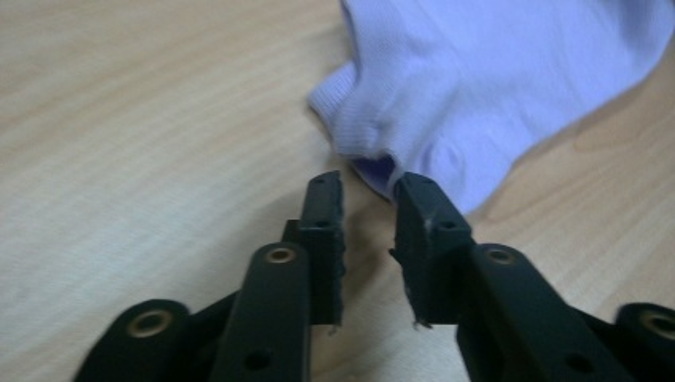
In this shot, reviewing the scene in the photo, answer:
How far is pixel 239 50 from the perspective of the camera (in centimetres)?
14.8

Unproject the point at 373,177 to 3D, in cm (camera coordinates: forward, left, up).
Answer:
(10.9, -1.1, 0.4)

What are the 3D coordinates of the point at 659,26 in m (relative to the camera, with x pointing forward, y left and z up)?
(0.169, -0.158, 0.081)

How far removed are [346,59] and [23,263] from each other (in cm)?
13.8

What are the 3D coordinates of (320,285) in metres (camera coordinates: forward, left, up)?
(0.075, 0.004, -0.020)

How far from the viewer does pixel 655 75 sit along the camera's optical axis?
0.578ft

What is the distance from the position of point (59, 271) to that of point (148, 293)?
2.8cm

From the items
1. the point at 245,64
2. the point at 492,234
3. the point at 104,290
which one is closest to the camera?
the point at 104,290

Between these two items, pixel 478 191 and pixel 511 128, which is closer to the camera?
pixel 478 191

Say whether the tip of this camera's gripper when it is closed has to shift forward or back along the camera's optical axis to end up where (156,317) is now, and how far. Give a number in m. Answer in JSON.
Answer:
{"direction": "back", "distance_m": 0.054}

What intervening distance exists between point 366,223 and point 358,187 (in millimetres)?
14

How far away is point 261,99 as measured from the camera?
14.0 centimetres

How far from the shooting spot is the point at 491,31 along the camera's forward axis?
0.157m

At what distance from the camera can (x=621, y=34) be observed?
0.175 metres

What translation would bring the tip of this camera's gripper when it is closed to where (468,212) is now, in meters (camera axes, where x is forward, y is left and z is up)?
(0.006, -0.036, 0.000)

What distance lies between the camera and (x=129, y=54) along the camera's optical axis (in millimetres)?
140

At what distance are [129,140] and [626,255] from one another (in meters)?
0.193

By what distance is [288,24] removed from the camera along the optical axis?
158 mm

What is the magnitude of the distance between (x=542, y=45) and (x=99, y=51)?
195 millimetres

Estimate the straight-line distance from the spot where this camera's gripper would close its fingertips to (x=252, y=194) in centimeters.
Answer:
4.2

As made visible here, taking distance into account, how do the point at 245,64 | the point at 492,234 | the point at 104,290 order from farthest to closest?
the point at 245,64 → the point at 492,234 → the point at 104,290

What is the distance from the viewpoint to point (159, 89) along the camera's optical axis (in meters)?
0.135

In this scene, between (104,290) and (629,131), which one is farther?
(629,131)

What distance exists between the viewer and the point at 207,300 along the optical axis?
0.353 ft

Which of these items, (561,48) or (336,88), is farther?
(561,48)

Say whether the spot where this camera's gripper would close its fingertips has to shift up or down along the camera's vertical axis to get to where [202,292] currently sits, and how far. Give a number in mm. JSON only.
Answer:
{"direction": "down", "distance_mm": 24}
